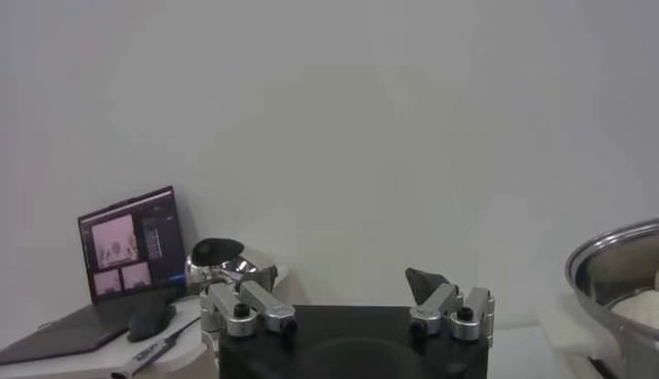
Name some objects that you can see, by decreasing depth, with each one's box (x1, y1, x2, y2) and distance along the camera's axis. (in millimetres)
1. black laptop: [0, 186, 185, 365]; 905 mm
2. black computer mouse: [192, 238, 244, 267]; 750 mm
3. black computer mouse: [127, 303, 176, 342]; 600 mm
4. metal bowl: [565, 219, 659, 379]; 374 mm

